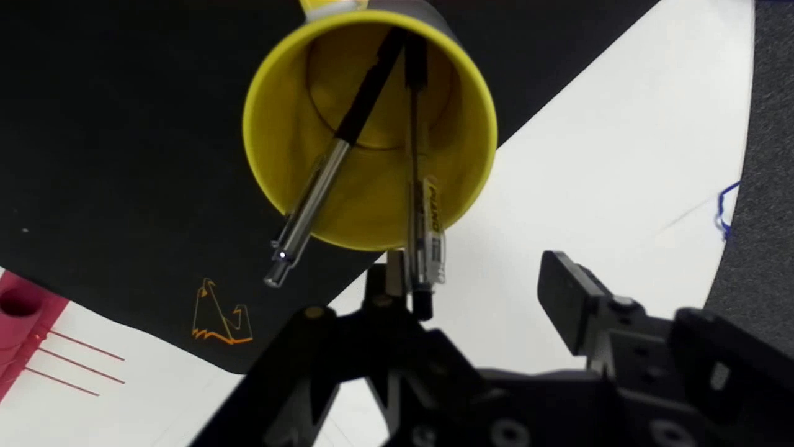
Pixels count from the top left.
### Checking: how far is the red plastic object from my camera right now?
320 millimetres

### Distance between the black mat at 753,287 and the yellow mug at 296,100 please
1603 millimetres

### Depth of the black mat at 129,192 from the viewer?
278 millimetres

